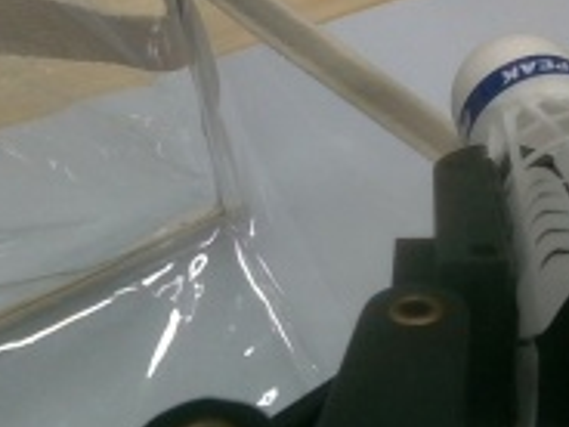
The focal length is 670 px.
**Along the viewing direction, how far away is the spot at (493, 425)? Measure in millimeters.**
80 mm.

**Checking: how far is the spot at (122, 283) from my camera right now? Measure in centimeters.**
34.0 cm.

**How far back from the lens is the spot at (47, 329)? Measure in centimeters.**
33.1 cm.

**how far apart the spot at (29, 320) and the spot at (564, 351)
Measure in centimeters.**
29.6 cm.

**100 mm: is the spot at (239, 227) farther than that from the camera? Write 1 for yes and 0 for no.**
1

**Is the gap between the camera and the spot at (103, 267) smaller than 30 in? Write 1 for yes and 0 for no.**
1

